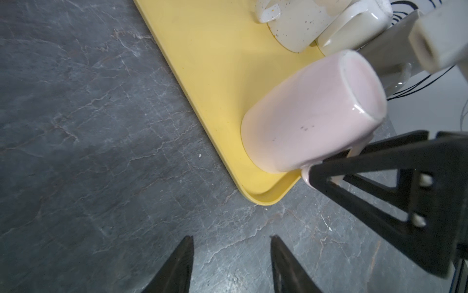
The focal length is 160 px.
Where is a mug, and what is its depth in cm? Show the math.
Position in the image: (303, 119)
Edges: (291, 76), (334, 154)
Span in the image = sqrt((334 - 291)^2 + (154 - 76)^2) = 89 px
Real span: about 6.8 cm
Depth = focal length * real span / span in the image = 160 * 6.8 / 89 = 12.2 cm
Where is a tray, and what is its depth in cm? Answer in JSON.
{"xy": [214, 63], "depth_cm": 18.8}
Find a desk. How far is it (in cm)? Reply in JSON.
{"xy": [75, 127], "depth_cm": 12.0}
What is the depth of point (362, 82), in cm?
11.3
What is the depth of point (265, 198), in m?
0.165
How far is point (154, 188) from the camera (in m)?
0.133
